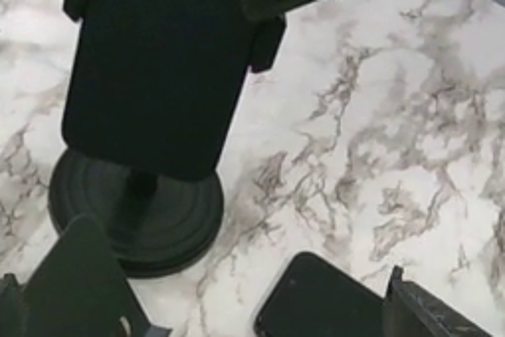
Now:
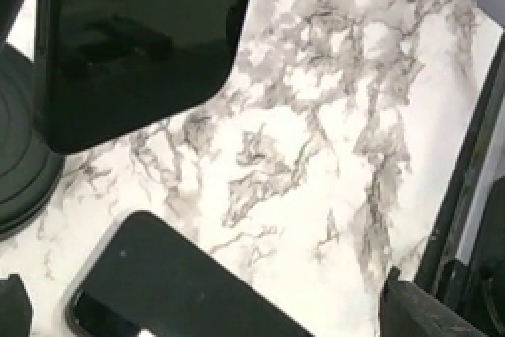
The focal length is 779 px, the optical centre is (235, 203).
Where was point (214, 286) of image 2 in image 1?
[364, 304]
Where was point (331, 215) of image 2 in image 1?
[462, 248]
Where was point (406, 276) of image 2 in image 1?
out of view
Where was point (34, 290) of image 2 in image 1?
[231, 311]
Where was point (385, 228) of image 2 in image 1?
out of view
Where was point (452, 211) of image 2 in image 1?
out of view
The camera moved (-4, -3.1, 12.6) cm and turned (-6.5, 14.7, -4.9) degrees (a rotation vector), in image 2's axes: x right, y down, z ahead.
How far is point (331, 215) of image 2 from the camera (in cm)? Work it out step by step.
Same point in image 1: (462, 248)
Lens distortion: small
With the camera's turn undone = (462, 248) rotated by (6.5, -14.7, 4.9) degrees = (255, 169)
Parallax in x = 255 − 331 = -76 px
Pixels from centre = 255 − 235 = 20 px
Depth = (focal length × move right − pixels from centre × move ahead) ÷ parallax = (779 × (-4) − 20 × 12.6) ÷ (-76) = (-3116 − 252) ÷ (-76) = -3368 ÷ (-76) = 44.3 cm
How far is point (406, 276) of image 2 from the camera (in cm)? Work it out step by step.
Same point in image 1: out of view, so can't triangulate
Depth ≈ 46.1 cm
